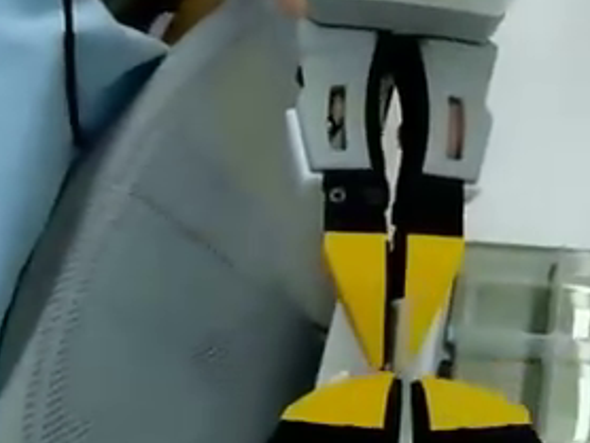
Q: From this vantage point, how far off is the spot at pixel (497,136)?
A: 31.5 cm
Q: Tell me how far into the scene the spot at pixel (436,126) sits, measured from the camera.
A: 15.4 cm
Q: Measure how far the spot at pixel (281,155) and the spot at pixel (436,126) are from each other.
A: 18.5 cm
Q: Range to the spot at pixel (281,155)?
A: 32.8 cm
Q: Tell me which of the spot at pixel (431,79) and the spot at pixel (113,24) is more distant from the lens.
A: the spot at pixel (113,24)
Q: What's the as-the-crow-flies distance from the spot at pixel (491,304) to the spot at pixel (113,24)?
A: 27.3 cm
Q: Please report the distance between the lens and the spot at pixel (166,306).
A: 27.3 cm
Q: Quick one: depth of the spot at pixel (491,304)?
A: 25.4 cm
